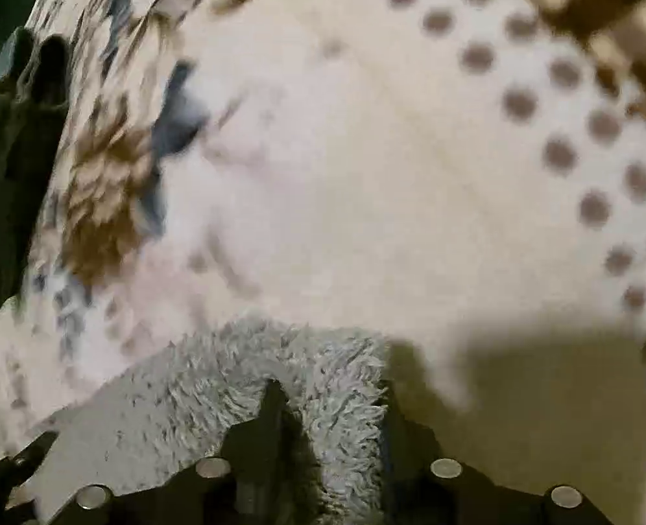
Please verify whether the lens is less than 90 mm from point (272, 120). no
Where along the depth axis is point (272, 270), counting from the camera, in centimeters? 15.6 cm
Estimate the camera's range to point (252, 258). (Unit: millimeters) 161 mm
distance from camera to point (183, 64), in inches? 7.2 in
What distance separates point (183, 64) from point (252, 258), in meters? 0.114 m
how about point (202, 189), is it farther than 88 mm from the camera yes
